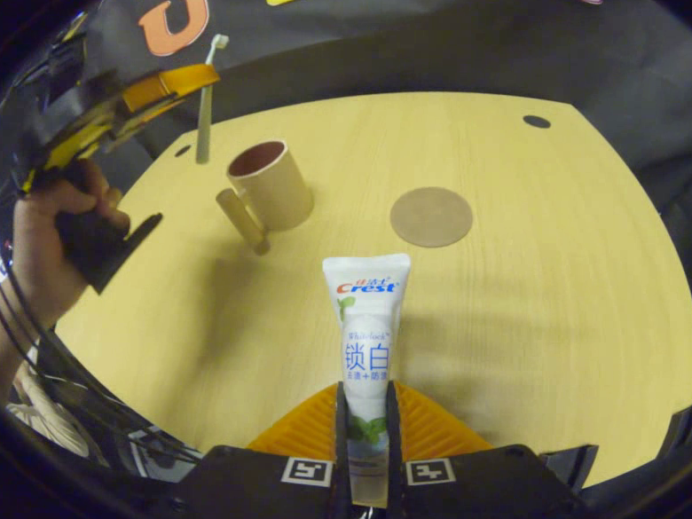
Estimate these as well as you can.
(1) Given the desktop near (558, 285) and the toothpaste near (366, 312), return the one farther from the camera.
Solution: The more distant is the desktop.
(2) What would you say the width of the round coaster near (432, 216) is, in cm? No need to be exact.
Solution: About 9 centimetres across.
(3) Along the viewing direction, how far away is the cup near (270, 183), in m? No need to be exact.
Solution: Around 0.26 metres.
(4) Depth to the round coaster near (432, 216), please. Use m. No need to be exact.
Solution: 0.30 metres or so.
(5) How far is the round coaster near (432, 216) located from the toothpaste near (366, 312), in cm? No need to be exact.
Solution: About 20 centimetres.
